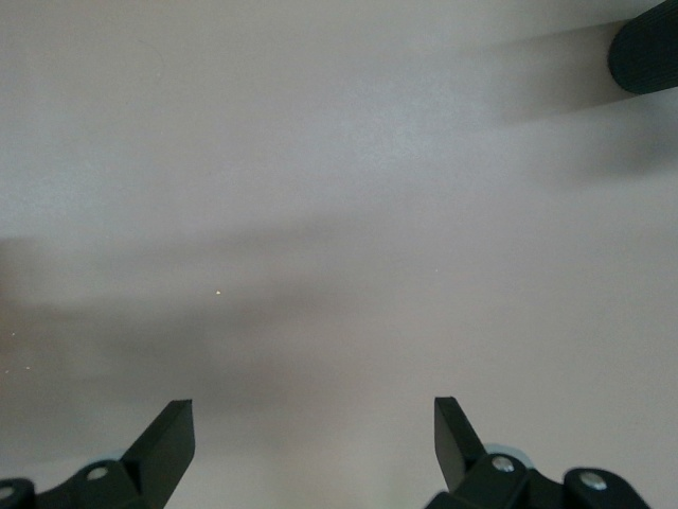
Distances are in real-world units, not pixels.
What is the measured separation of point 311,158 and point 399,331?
27.5cm

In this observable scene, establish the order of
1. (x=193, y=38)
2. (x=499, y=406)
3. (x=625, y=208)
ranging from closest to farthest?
(x=193, y=38) < (x=625, y=208) < (x=499, y=406)

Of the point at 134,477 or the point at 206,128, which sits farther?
the point at 206,128

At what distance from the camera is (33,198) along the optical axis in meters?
0.564

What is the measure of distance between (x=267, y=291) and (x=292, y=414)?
19.5 centimetres

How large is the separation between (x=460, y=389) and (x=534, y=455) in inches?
6.50

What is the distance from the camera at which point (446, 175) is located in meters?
0.557

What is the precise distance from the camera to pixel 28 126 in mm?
547

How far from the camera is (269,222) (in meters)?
0.569

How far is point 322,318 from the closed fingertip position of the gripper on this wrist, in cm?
43.1

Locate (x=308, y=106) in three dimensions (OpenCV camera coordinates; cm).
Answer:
(-4.4, -19.8, 54.1)

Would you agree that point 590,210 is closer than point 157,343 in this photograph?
Yes

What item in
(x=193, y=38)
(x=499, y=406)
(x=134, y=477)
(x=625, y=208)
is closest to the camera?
(x=134, y=477)

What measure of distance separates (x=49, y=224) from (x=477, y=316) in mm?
621

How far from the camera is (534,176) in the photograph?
55.6 cm

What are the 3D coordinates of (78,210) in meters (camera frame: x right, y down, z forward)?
(-0.367, -0.064, 0.567)

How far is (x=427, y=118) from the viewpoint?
54.4 cm

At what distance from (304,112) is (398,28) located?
0.162m

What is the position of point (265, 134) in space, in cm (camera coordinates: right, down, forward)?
(-10.2, -16.3, 54.8)

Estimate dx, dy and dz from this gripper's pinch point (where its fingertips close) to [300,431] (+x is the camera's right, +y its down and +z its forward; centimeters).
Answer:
(-5.3, 20.8, 46.2)

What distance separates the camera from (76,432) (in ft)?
2.059

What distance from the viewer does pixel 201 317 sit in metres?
0.594

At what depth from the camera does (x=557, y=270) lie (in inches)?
22.81

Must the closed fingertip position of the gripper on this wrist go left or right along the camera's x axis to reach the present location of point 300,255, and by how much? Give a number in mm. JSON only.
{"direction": "left", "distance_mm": 47}

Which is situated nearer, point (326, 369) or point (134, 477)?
point (134, 477)

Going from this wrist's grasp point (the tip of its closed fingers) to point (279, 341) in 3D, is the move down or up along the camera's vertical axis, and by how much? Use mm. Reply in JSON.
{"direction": "down", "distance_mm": 66}

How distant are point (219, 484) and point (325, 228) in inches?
17.30
